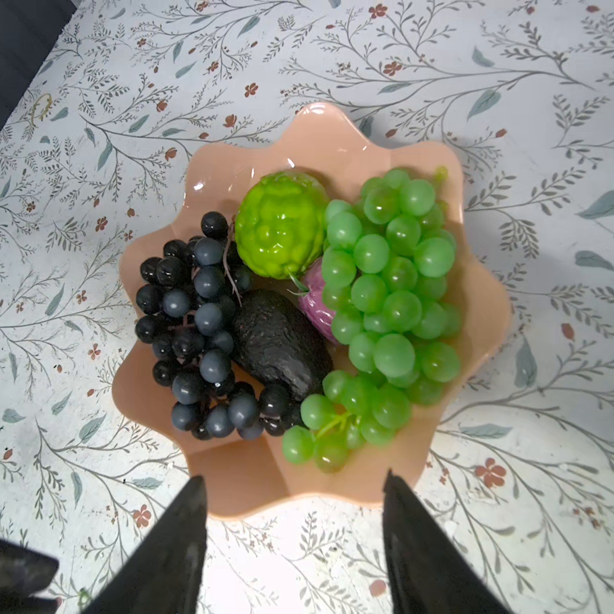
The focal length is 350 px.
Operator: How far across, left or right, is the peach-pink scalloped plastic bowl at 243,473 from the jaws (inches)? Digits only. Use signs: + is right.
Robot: -1.2
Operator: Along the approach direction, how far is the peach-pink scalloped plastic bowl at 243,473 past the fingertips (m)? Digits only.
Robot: 0.078
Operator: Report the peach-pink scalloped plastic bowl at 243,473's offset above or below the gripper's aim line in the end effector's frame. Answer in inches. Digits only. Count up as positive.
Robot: -3.6
